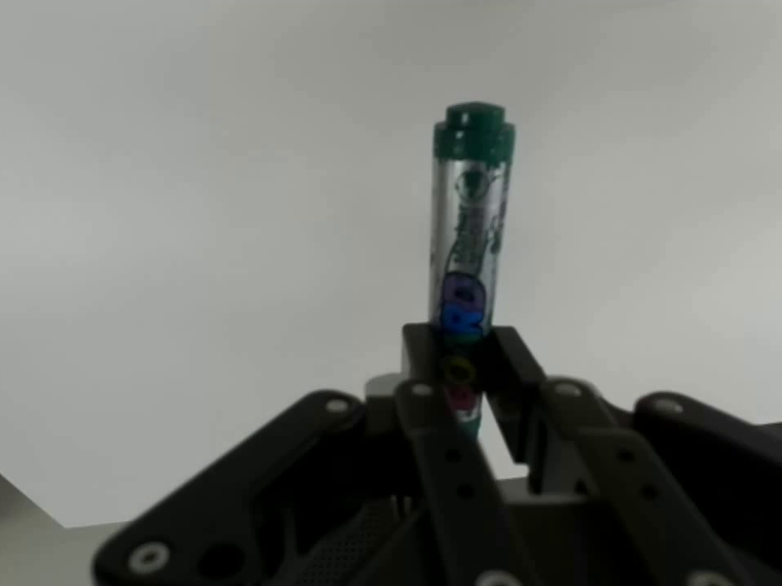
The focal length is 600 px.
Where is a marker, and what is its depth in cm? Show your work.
Pixel: (473, 220)
Edge pixels: (430, 264), (497, 270)
Apparent size = √((497 - 430)² + (270 - 264)²) = 67 px
Real size ≈ 1.7 cm
Depth = focal length · real size / apparent size = 600 · 1.7 / 67 = 15.2 cm
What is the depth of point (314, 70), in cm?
28.0
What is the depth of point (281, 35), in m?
0.270
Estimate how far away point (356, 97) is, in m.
0.286
